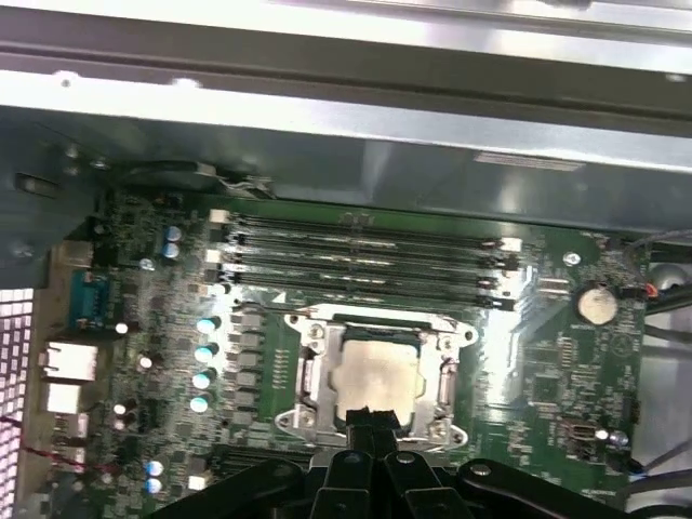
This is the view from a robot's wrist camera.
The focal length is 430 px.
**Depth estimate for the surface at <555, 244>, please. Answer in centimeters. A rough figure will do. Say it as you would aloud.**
Twenty-three centimetres.

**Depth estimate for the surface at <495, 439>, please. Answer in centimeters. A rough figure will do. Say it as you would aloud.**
Twenty-three centimetres.

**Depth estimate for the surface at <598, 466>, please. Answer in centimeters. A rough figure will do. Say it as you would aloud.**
Twenty-three centimetres.

